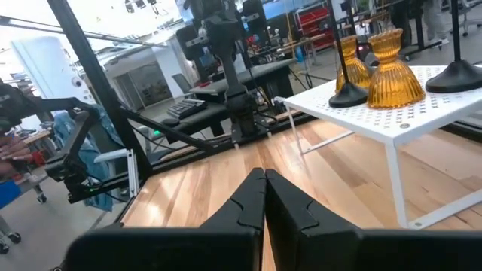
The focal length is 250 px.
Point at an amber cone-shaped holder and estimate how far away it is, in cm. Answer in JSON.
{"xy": [395, 90], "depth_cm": 31.0}
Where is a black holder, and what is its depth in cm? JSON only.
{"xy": [459, 79], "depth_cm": 29.5}
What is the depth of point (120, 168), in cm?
157.6
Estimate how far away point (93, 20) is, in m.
4.167
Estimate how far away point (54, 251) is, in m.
2.284
